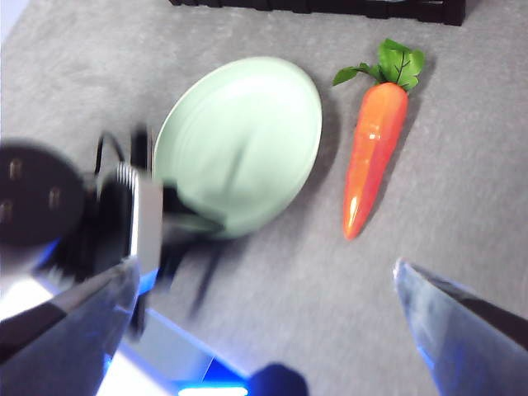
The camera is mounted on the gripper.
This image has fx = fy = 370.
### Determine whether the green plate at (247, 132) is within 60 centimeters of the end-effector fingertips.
yes

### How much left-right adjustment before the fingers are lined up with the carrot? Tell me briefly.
8.8 centimeters to the right, approximately.

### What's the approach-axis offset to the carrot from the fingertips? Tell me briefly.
Still 19.8 centimeters.

